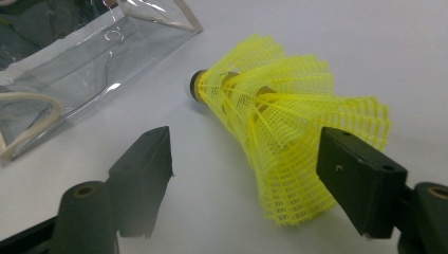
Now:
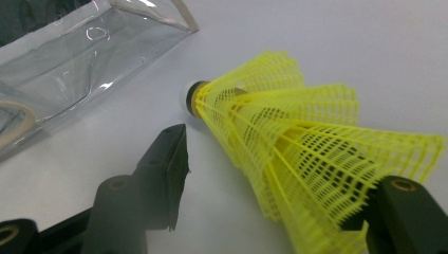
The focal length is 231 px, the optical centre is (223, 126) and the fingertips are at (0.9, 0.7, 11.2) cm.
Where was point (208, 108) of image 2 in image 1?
[208, 88]
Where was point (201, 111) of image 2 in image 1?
[202, 93]
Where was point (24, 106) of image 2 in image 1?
[54, 99]
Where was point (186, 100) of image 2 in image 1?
[190, 87]
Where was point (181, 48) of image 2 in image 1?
[187, 47]
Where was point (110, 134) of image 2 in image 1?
[124, 122]
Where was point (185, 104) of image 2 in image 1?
[189, 91]
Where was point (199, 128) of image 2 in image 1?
[201, 111]
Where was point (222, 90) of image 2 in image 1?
[219, 74]
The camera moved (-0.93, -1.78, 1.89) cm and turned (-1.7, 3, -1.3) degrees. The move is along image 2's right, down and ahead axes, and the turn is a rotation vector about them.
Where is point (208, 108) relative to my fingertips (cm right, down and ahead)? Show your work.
Match in image 1: (208, 88)
Lens distortion: small
With the camera's turn undone = (208, 88) rotated by (1.7, -3, 1.3) degrees = (197, 80)
Disparity in y = 80 - 108 = -28 px
Pixels from centre = 80 - 126 = -46 px
Depth = (focal length × move down - pixels from centre × move ahead) / disparity = (231 × (-1.78) - (-46) × 1.89) / (-28) = (-411.18 - (-86.94)) / (-28) = -324.24 / (-28) = 11.6 cm
Right of the camera = (x - centre x) × depth / focal length = (208 - 223) × 11.6 / 231 = -0.8 cm
Down from the camera = (y - centre y) × depth / focal length = (108 - 126) × 11.6 / 231 = -0.9 cm
From the fingertips = (right, down, depth) - fingertips = (-0.8, -0.9, 11.6) - (0.9, 0.7, 11.2) = (-1.7, -1.6, 0.4) cm
Would the fingertips close on that exact spot? maybe
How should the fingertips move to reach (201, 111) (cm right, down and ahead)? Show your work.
Match in image 1: (202, 93)
Lens distortion: small
With the camera's turn undone = (202, 93) rotated by (1.7, -3, 1.3) degrees = (190, 85)
Disparity in y = 85 - 111 = -26 px
Pixels from centre = 85 - 126 = -41 px
Depth = (focal length × move down - pixels from centre × move ahead) / disparity = (231 × (-1.78) - (-41) × 1.89) / (-26) = (-411.18 - (-77.49)) / (-26) = -333.69 / (-26) = 12.8 cm
Right of the camera = (x - centre x) × depth / focal length = (201 - 223) × 12.8 / 231 = -1.2 cm
Down from the camera = (y - centre y) × depth / focal length = (111 - 126) × 12.8 / 231 = -0.8 cm
From the fingertips = (right, down, depth) - fingertips = (-1.2, -0.8, 12.8) - (0.9, 0.7, 11.2) = (-2.1, -1.5, 1.6) cm
Would the fingertips close on that exact spot? no
